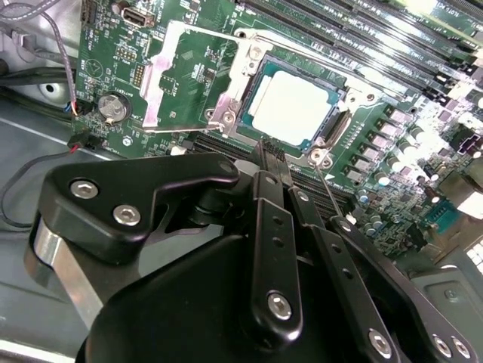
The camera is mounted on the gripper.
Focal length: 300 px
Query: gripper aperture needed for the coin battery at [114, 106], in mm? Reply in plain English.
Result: The width across the coin battery at [114, 106] works out to 23 mm.
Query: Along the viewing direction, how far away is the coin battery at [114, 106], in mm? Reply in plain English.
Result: The distance between the lens and the coin battery at [114, 106] is 209 mm.
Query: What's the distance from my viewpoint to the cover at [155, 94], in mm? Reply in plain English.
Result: Looking through the camera, the cover at [155, 94] is about 156 mm away.
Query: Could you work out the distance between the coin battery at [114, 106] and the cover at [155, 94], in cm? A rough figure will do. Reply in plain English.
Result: The 3D distance between the coin battery at [114, 106] and the cover at [155, 94] comes to 7 cm.
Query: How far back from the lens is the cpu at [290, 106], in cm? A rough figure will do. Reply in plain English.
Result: The cpu at [290, 106] appears at a camera distance of 20 cm.
